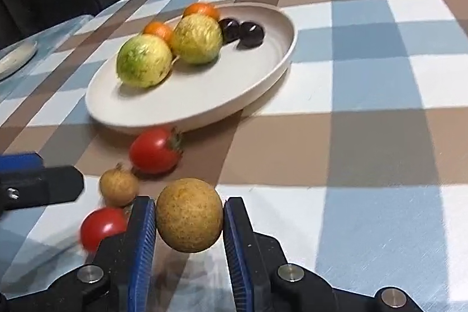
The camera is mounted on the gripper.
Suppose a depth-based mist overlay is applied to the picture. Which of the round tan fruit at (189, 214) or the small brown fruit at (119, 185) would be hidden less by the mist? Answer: the round tan fruit
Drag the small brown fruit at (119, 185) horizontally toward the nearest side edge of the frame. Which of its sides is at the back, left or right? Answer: right
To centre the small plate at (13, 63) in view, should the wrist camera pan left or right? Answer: left
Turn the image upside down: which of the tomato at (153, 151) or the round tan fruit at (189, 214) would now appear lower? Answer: the tomato
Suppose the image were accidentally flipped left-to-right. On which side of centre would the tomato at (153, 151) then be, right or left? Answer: right
